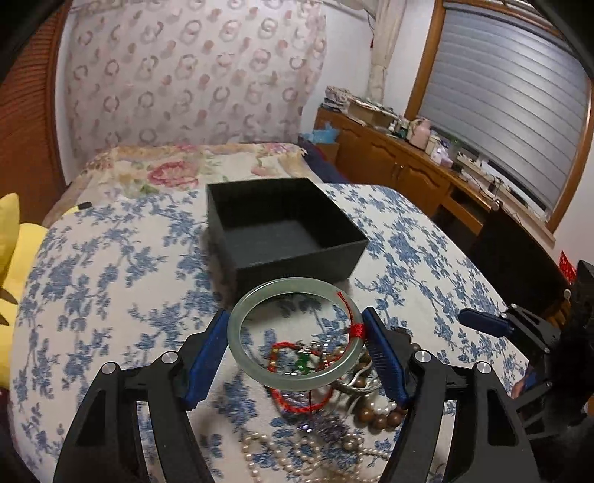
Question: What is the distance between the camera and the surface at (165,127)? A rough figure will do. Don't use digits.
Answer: one hundred forty-nine centimetres

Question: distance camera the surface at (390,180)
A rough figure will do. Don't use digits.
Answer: one hundred forty-six centimetres

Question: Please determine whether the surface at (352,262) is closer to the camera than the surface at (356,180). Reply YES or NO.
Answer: YES

